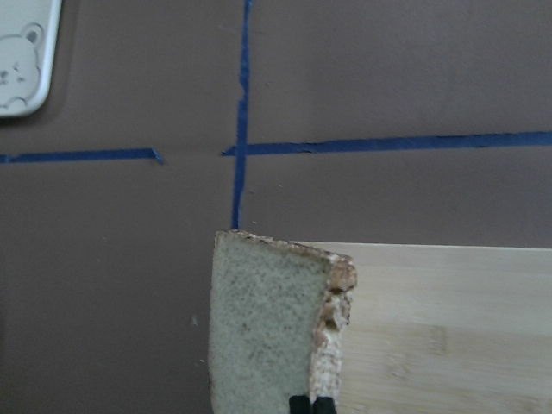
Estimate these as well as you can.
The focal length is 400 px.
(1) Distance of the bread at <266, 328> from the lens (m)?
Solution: 0.183
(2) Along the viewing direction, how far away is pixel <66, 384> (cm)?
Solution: 38.9
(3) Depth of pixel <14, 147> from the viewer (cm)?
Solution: 47.6
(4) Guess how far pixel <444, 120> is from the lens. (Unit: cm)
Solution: 32.5
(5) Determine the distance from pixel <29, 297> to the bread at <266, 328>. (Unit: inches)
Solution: 14.0
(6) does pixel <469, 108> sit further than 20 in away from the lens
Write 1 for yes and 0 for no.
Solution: 0
